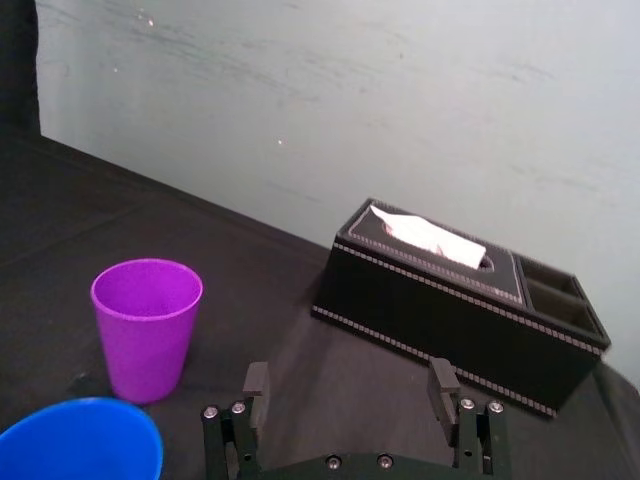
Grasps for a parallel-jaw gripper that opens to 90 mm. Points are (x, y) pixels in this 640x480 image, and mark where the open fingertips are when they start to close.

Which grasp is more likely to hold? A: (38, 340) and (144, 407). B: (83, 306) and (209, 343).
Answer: B

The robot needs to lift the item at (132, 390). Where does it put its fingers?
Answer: [[71, 323], [213, 321]]

